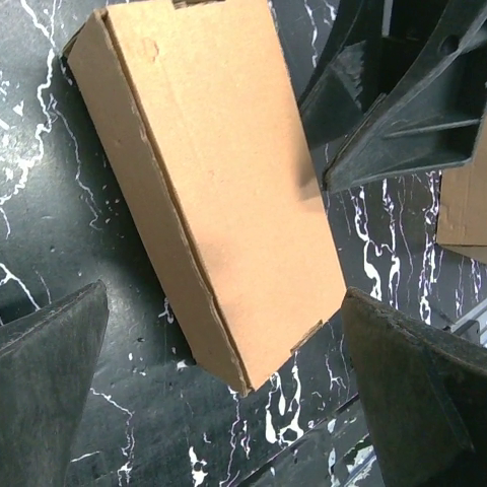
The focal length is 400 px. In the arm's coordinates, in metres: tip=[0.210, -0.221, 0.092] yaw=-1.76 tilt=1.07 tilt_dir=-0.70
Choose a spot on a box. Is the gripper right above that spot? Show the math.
Box: at (184, 81)
Where the gripper would land: (125, 282)
Error right in the image ~ -0.001 m
Error up in the image ~ 0.087 m
Image right, in the arm's axes = (cos(yaw), sin(yaw)) = (cos(-1.76), sin(-1.76)) = (-0.188, -0.982)
Image up, in the arm's axes = (-sin(yaw), cos(yaw)) = (0.982, -0.188)
Move = error right * image right + error up * image up = -0.001 * (-0.188, -0.982) + 0.087 * (0.982, -0.188) = (0.086, -0.015) m
New position = tip + move = (0.210, -0.221) + (0.086, -0.015) = (0.296, -0.236) m
Distance to move = sqrt(0.086**2 + (-0.015)**2) = 0.087 m
Lined up (within 0.02 m)? 0.087 >= 0.02, so no
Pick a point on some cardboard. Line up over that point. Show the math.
Cardboard: at (476, 198)
Where the gripper would land: (125, 282)
Error right in the image ~ 0.392 m
Error up in the image ~ 0.072 m
Image right, in the arm's axes = (cos(yaw), sin(yaw)) = (cos(-1.76), sin(-1.76)) = (-0.188, -0.982)
Image up, in the arm's axes = (-sin(yaw), cos(yaw)) = (0.982, -0.188)
Move = error right * image right + error up * image up = 0.392 * (-0.188, -0.982) + 0.072 * (0.982, -0.188) = (-0.003, -0.398) m
New position = tip + move = (0.210, -0.221) + (-0.003, -0.398) = (0.207, -0.619) m
Distance to move = sqrt((-0.003)**2 + (-0.398)**2) = 0.398 m
Lined up before the move (within 0.02 m)? 0.398 >= 0.02, so no
